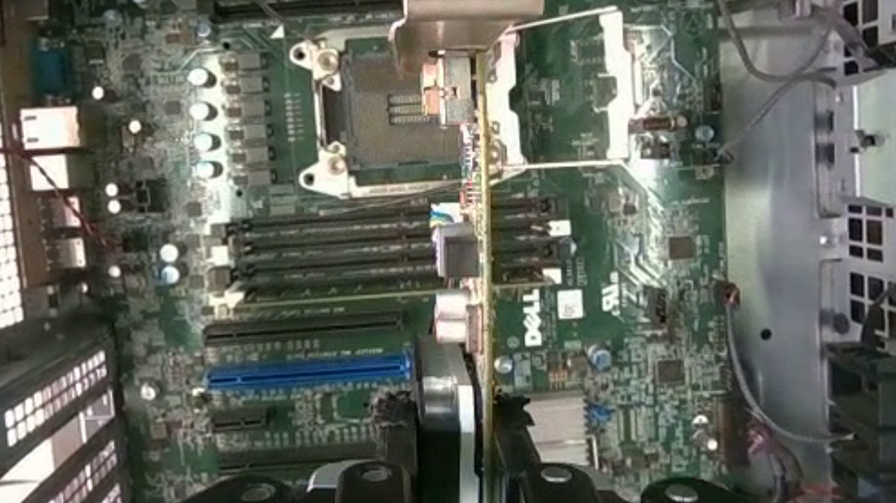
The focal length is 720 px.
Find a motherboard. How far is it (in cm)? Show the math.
Location: (276, 180)
Edges: (50, 224), (721, 190)
Size in the image = √((721 - 50)² + (224 - 190)²) = 672 px
Real size ≈ 30.1 cm
Depth = focal length × real size / size in the image = 720 × 30.1 / 672 = 32.2 cm
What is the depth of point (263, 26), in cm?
31.8
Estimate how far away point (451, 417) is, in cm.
13.9
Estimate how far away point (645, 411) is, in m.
0.335
